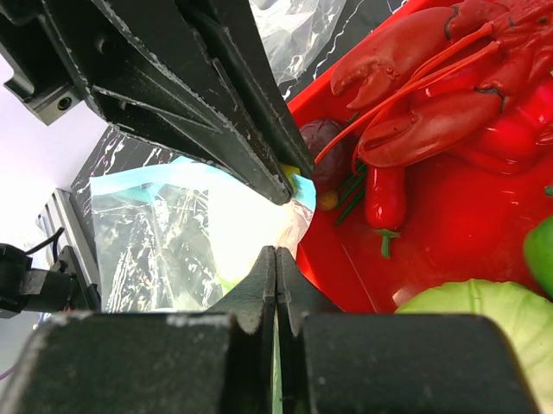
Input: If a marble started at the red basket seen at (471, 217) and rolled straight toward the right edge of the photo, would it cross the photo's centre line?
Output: no
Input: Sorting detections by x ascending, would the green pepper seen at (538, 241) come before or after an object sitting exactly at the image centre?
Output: after
